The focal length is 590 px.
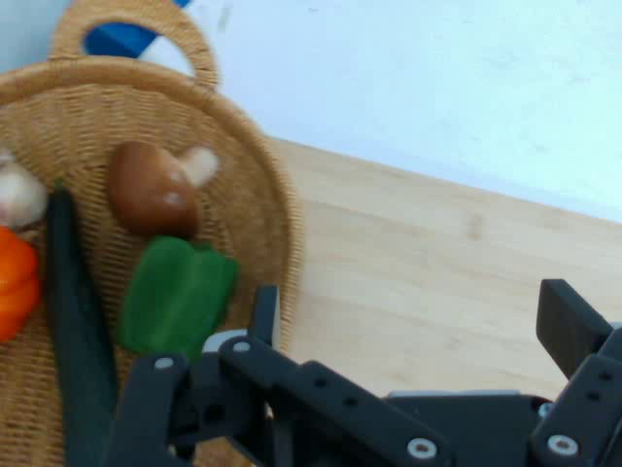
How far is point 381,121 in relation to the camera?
496 mm

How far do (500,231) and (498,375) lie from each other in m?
0.114

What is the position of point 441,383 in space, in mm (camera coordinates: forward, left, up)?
(429, -94, -110)

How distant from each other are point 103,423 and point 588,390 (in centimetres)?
30.3

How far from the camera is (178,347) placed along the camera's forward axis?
0.358 metres

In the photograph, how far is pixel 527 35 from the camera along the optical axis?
542mm

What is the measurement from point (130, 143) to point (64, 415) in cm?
17.2

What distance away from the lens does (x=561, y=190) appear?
1.622 feet

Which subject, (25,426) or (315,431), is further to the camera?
(25,426)

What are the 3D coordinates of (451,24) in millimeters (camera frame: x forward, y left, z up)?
(536, -126, 188)

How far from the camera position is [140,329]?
35.9 centimetres

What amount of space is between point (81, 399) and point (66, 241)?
0.365 feet

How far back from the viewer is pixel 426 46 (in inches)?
20.68

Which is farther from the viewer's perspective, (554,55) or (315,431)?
(554,55)

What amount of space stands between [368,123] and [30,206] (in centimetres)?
26.7

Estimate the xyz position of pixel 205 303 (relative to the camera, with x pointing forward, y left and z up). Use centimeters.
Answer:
(36.7, 6.6, -4.4)

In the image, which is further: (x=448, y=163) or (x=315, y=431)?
(x=448, y=163)

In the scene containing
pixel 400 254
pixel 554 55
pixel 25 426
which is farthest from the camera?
pixel 554 55

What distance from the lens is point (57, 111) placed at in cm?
41.9

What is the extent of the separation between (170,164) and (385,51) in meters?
0.238

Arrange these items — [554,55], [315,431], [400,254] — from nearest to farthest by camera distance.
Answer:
1. [315,431]
2. [400,254]
3. [554,55]

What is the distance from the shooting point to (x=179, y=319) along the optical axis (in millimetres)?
361

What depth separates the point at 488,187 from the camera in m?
0.488
